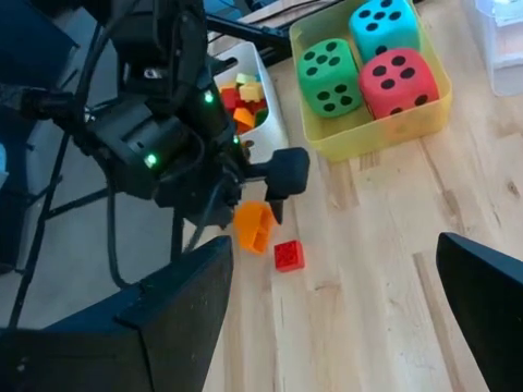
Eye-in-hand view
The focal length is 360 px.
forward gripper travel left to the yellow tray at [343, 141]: 36.2 cm
